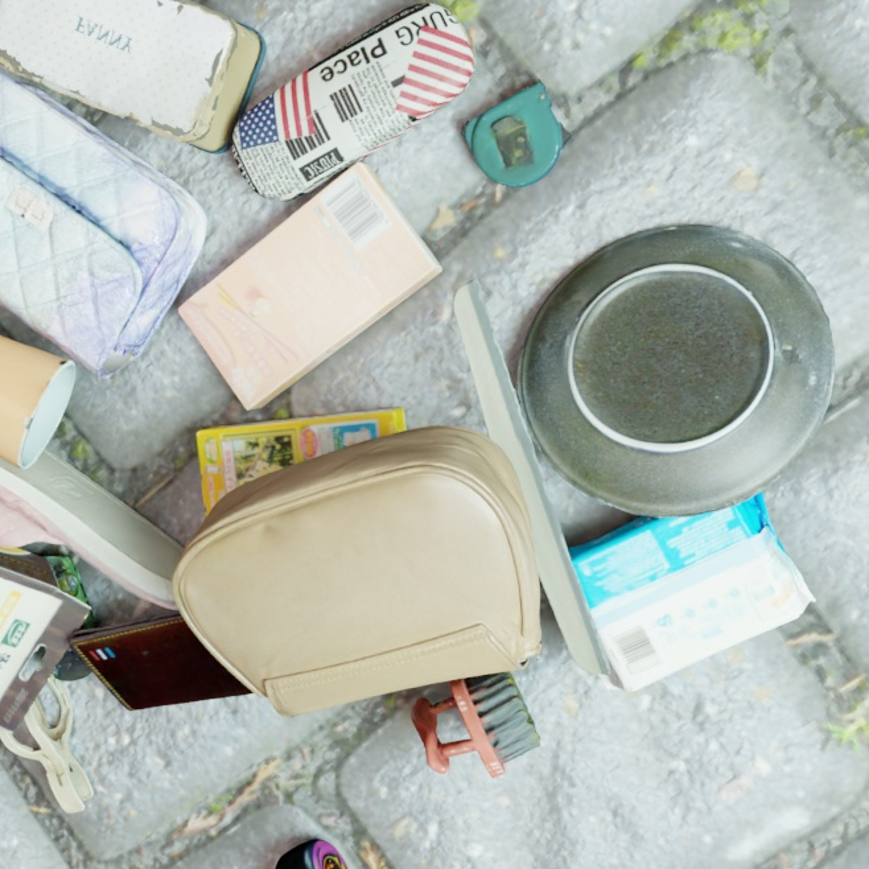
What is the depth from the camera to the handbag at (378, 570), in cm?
69.5
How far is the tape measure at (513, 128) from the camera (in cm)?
73.6
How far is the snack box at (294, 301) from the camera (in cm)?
78.6
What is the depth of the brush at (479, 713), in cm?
73.2
